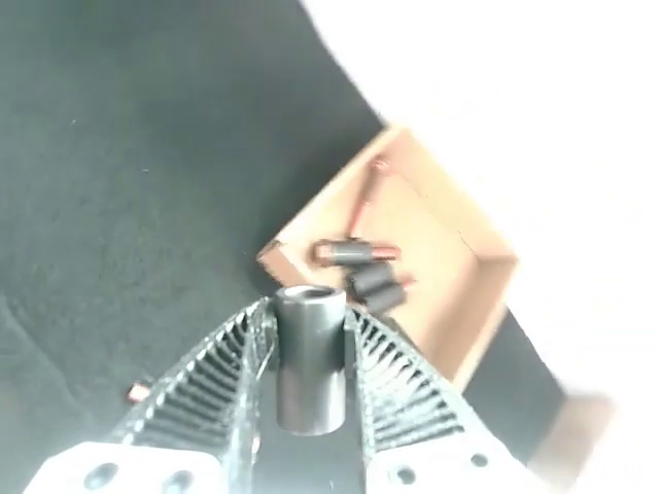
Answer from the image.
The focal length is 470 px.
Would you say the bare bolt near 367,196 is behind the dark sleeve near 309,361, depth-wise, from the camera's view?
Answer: Yes.
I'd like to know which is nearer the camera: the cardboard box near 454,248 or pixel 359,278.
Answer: pixel 359,278
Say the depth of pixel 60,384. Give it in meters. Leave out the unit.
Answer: 0.262
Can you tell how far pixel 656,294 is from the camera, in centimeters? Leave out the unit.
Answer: 33.8
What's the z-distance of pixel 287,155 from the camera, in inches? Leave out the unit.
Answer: 14.9
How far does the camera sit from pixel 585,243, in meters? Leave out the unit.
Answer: 0.346
